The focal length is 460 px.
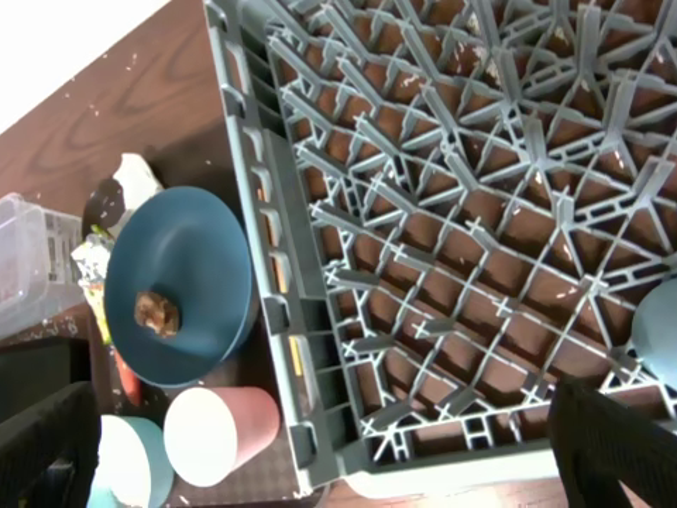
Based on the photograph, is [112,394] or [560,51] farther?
[112,394]

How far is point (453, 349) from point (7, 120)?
0.779 m

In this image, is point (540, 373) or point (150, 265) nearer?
point (540, 373)

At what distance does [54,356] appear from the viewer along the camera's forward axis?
1.951 feet

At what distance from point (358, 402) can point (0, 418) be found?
558 millimetres

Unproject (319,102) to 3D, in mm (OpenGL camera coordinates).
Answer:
(-19, 151, -456)

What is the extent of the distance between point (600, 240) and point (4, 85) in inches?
31.11

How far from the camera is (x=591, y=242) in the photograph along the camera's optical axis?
0.334 m

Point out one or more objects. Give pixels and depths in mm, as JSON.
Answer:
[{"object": "rack", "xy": [449, 212], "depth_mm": 383}]

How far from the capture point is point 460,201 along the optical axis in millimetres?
376

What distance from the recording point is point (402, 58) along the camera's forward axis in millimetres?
416

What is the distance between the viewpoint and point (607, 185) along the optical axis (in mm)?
331

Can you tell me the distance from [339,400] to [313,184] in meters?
0.203

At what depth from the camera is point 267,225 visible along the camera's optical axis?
1.246 feet

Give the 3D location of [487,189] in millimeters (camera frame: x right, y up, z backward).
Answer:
(119, 51, -368)

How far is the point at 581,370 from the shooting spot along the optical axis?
1.078ft

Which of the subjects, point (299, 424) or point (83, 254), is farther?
point (83, 254)

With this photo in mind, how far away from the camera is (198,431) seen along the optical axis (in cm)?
37.8
